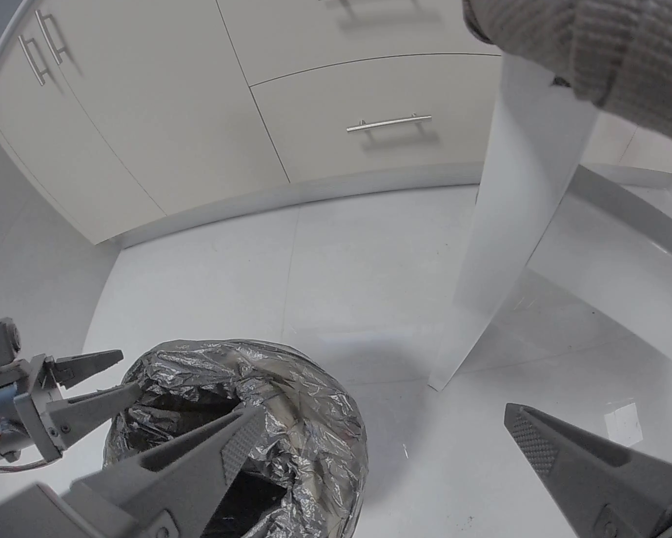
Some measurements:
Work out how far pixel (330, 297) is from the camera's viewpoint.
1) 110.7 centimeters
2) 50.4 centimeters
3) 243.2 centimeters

2

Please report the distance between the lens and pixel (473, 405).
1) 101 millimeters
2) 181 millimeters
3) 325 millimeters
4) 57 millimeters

3

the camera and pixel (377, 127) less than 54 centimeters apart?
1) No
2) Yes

2

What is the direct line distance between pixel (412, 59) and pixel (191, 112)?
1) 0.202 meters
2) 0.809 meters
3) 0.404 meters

3

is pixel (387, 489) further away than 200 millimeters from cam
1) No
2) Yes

2

